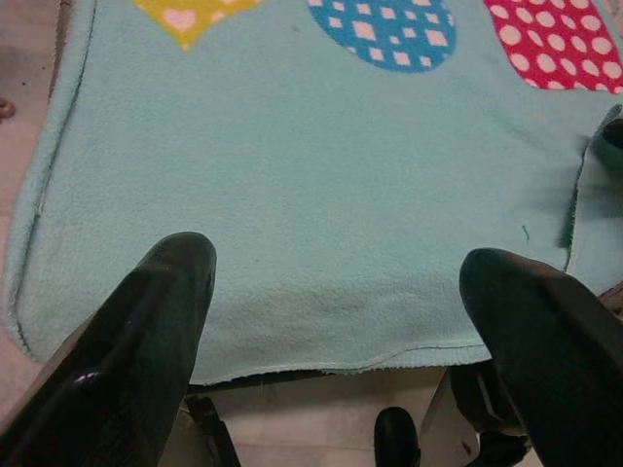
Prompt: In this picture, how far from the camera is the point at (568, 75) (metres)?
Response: 0.353 m.

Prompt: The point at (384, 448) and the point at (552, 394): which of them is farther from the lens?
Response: The point at (384, 448).

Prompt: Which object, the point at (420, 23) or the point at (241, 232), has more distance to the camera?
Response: The point at (420, 23).

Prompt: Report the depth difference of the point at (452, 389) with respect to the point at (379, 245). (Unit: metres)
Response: 0.161 m.

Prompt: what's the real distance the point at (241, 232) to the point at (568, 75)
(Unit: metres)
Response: 0.331 m.

